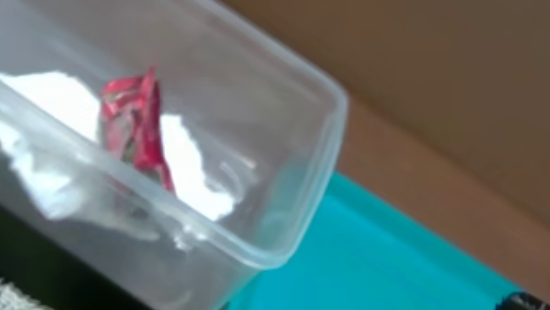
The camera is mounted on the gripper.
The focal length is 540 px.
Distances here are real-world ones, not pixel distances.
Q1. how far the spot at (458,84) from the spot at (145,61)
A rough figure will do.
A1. It's about 35 centimeters.

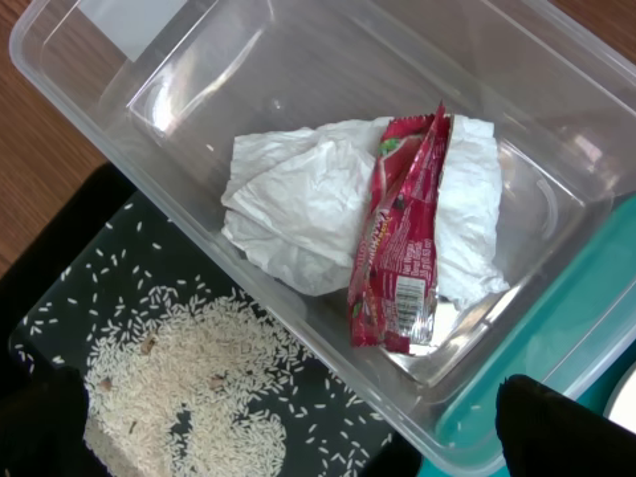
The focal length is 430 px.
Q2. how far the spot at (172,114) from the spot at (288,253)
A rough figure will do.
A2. It's about 15 centimeters.

